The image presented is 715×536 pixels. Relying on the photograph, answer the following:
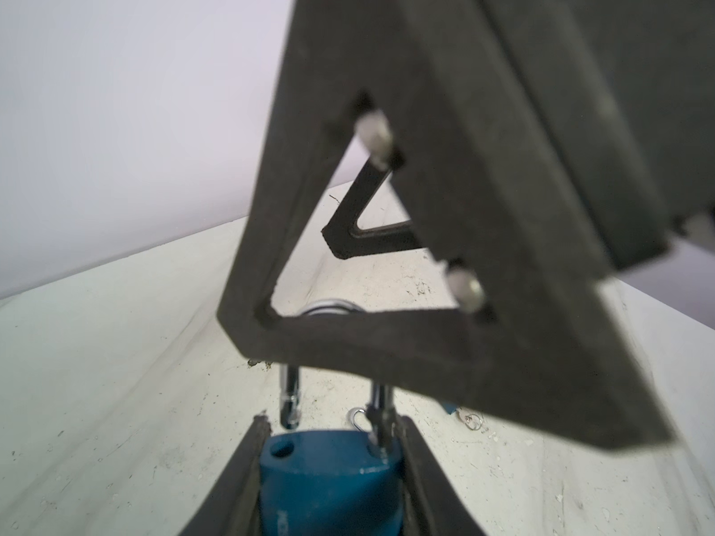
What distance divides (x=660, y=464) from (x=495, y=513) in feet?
0.66

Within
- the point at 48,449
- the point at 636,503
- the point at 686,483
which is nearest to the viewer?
the point at 48,449

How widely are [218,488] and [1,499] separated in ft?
1.14

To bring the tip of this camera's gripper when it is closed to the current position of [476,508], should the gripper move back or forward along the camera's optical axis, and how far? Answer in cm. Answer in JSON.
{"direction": "forward", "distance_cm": 19.4}

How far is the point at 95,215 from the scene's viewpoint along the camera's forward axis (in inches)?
16.36

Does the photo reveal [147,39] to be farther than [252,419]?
Yes

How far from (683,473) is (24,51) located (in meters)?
0.81

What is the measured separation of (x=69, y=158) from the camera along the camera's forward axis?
36.4 centimetres

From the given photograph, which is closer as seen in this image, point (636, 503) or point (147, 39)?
point (636, 503)

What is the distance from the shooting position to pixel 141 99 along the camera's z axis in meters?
0.38

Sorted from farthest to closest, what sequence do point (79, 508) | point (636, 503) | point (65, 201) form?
point (65, 201), point (636, 503), point (79, 508)

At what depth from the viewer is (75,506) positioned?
0.785 ft

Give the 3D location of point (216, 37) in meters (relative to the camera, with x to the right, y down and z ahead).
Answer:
(-0.197, -0.302, 0.404)

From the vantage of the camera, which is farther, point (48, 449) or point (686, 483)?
point (686, 483)

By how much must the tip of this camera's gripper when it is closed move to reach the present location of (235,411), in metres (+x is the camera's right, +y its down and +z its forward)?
(-0.123, 0.093, 0.220)

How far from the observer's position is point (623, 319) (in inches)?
19.74

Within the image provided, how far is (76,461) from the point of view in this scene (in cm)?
26.0

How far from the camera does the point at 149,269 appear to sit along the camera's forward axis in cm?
43.4

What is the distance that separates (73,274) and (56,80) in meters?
0.24

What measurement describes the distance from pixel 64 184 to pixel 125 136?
0.322ft

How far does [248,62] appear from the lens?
0.45 m

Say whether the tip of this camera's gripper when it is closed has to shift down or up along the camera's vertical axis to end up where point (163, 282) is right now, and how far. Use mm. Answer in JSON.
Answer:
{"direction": "up", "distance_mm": 30}

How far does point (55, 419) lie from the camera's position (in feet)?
0.92

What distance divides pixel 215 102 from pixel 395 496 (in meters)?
0.52

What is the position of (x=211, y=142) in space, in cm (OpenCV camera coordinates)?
(-24.0, -19.2, 47.2)

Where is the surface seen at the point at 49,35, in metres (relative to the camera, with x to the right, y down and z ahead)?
(-0.336, -0.237, 0.300)

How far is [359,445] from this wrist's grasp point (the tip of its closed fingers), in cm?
1.6
